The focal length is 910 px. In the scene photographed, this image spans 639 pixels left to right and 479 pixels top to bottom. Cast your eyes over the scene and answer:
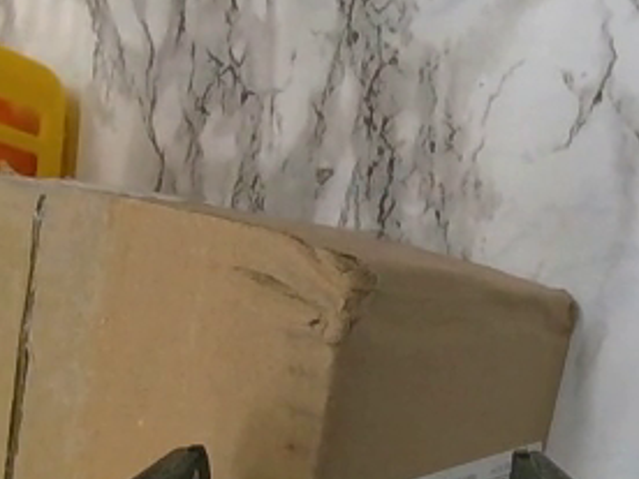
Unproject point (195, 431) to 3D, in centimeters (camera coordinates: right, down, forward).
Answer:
(-2.2, 3.5, 16.4)

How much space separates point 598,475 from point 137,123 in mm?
203

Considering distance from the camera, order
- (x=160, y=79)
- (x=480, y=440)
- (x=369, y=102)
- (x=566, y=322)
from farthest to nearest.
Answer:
(x=160, y=79), (x=369, y=102), (x=566, y=322), (x=480, y=440)

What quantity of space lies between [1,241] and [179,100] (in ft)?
0.434

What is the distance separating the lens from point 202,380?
164mm

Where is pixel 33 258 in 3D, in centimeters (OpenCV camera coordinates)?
(-6.0, 0.4, 19.7)

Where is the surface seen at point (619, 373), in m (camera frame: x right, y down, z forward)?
(0.076, 0.034, 0.222)

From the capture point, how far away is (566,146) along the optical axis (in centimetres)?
23.8

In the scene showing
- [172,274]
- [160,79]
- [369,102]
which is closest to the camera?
[172,274]

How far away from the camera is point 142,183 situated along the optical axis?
0.331 m

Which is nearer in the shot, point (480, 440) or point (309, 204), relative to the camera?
point (480, 440)

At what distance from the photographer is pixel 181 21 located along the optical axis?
0.327 meters

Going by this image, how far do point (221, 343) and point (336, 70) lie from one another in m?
0.143

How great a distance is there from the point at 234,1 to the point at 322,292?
186 mm

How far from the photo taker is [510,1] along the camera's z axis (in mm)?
252

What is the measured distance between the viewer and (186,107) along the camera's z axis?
12.67 inches

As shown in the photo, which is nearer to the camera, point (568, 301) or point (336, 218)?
point (568, 301)

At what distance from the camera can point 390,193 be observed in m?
0.269

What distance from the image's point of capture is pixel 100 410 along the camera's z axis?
180 millimetres

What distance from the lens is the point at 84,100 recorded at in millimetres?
354

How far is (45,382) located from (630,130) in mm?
152

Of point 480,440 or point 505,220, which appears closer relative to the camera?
point 480,440
